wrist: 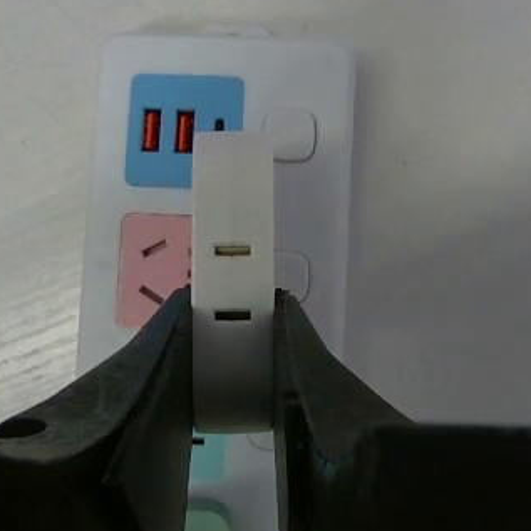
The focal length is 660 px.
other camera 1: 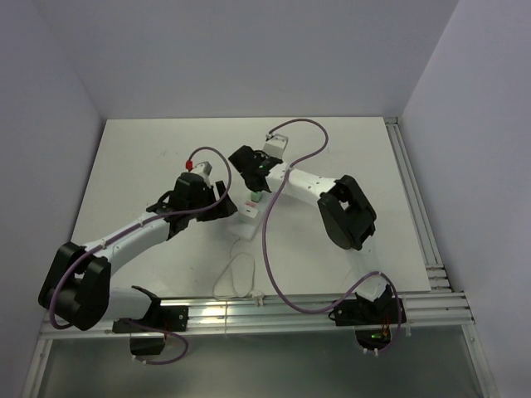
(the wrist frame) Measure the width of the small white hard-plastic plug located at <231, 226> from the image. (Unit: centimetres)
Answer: 1.7 cm
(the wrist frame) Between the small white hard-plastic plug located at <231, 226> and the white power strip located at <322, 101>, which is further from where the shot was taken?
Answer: the white power strip
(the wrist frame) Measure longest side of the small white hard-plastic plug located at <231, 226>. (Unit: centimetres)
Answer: 6.2 cm
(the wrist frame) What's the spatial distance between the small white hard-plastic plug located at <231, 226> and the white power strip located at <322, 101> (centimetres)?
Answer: 7.4 cm
